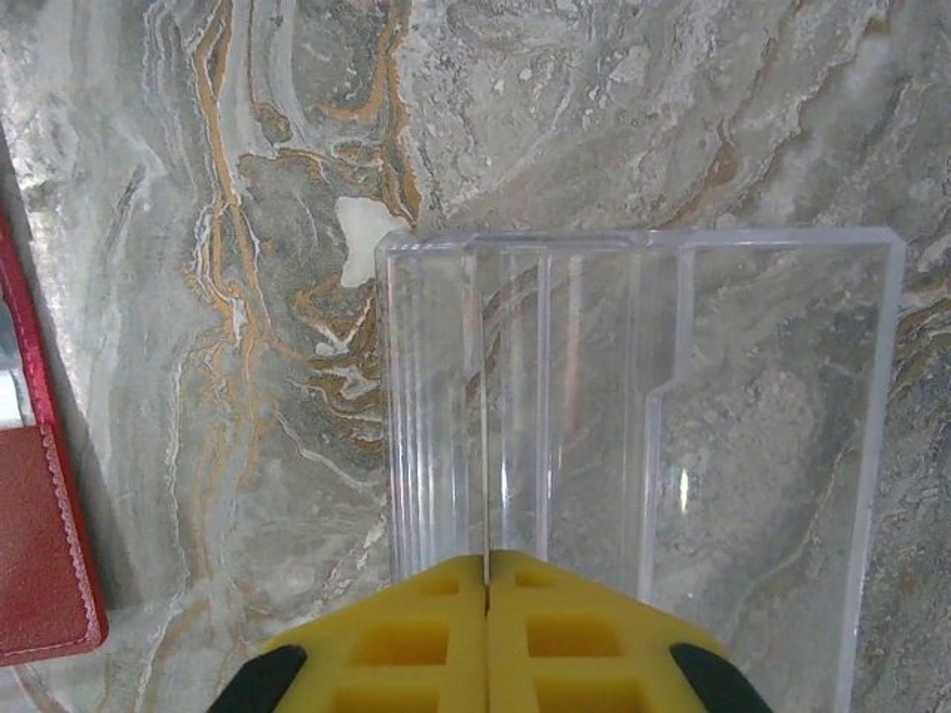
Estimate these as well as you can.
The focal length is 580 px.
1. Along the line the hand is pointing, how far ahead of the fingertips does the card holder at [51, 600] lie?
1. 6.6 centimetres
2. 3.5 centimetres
2
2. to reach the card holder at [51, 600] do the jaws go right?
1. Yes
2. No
2
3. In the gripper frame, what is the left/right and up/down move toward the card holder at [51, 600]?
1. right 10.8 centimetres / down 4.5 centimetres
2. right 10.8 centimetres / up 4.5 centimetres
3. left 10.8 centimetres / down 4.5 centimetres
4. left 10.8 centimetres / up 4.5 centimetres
3
